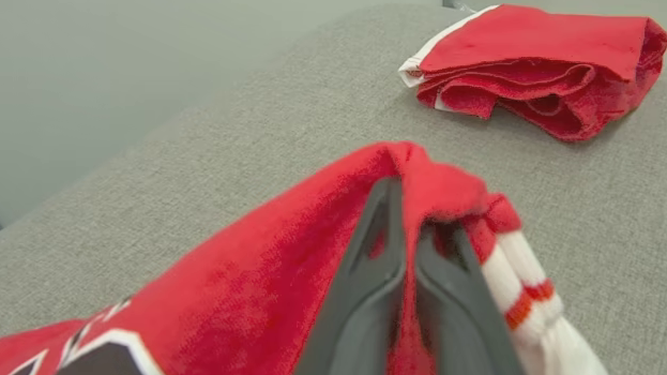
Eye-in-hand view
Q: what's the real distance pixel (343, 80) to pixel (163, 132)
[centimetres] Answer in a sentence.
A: That's roughly 13.5 centimeters.
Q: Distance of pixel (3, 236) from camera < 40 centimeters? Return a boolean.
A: true
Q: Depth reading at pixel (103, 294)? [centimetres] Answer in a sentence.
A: Pixel (103, 294) sits about 25.3 centimeters away.
